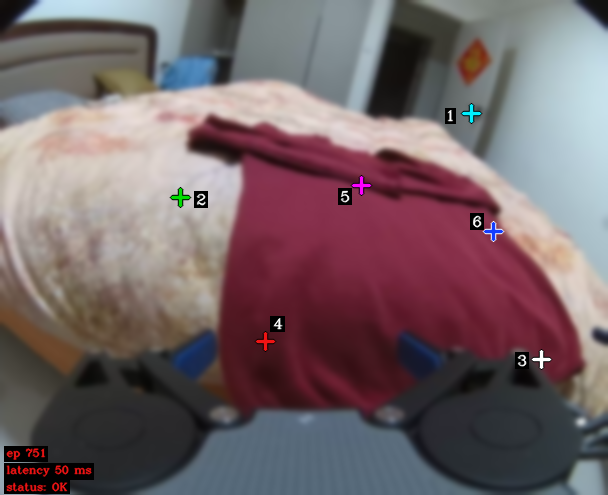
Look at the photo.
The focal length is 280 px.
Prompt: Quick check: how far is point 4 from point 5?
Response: approximately 0.25 m

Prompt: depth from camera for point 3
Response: approximately 0.21 m

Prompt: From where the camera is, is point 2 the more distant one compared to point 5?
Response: no

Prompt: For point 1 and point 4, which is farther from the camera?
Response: point 1

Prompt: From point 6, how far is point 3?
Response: approximately 0.19 m

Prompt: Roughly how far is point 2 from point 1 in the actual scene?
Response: approximately 2.67 m

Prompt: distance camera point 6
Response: approximately 0.33 m

